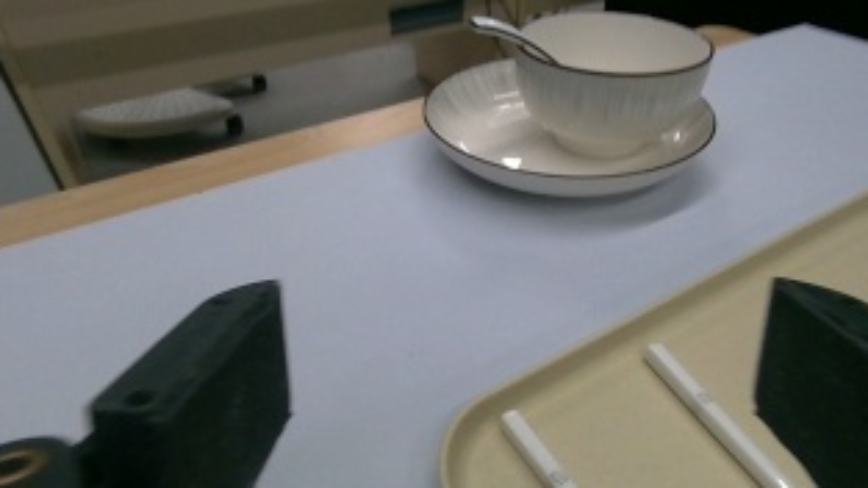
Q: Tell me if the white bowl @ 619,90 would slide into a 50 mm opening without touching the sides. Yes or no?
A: No.
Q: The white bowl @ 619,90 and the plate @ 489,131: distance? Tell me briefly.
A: Around 109 mm.
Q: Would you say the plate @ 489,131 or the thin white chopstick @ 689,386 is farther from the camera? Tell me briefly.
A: The plate.
